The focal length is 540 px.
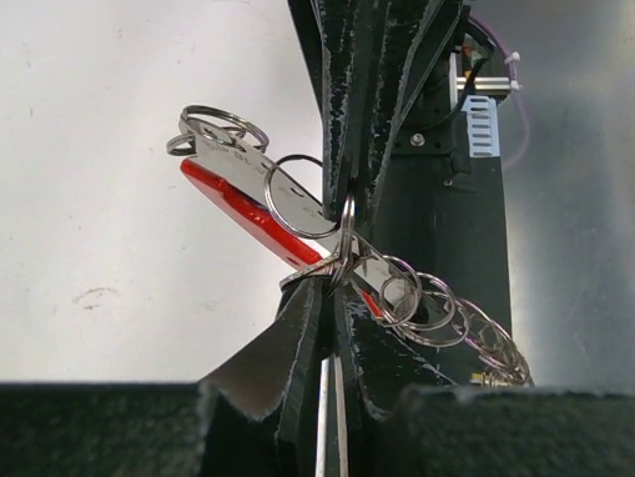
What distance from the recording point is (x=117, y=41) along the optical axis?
62.9cm

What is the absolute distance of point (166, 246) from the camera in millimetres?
542

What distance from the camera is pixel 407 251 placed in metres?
0.514

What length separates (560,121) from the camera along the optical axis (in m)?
0.540

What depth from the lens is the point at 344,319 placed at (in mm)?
112

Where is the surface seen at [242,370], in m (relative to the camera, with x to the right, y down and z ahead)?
(-0.012, 0.020, 0.085)

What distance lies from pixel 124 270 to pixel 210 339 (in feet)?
0.372

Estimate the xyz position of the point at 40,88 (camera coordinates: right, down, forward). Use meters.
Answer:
(-0.315, -0.171, 0.619)

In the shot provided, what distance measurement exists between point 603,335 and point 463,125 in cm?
23.9

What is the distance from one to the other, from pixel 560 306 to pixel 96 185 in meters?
0.475

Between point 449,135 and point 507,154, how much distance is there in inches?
2.38

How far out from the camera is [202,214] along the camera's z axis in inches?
21.60

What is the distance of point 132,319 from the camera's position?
523 millimetres

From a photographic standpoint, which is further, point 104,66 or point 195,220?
point 104,66

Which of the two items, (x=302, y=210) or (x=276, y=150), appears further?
(x=276, y=150)

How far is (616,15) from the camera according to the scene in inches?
22.52

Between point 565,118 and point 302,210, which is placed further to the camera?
point 565,118

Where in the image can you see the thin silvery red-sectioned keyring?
[235,205]
